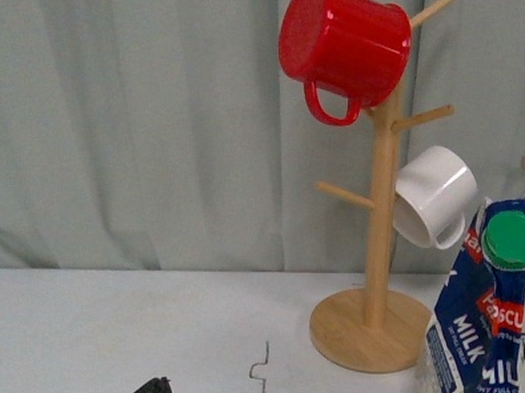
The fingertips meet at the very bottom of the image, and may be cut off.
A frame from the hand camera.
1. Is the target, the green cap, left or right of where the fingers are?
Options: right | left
right
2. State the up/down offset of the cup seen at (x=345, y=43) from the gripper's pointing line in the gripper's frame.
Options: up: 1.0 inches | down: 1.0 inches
up: 1.0 inches
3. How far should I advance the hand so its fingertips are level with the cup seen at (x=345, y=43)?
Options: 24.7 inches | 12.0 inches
12.0 inches
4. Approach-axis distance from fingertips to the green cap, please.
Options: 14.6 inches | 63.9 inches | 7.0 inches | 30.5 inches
7.0 inches
